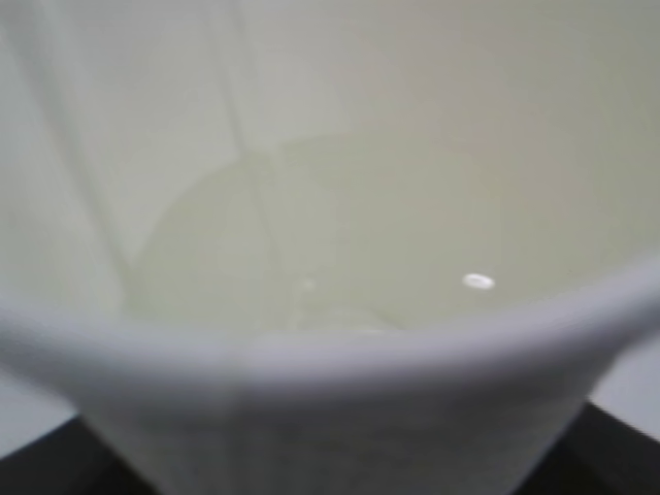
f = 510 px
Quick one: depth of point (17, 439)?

Approximately 25.4 cm.

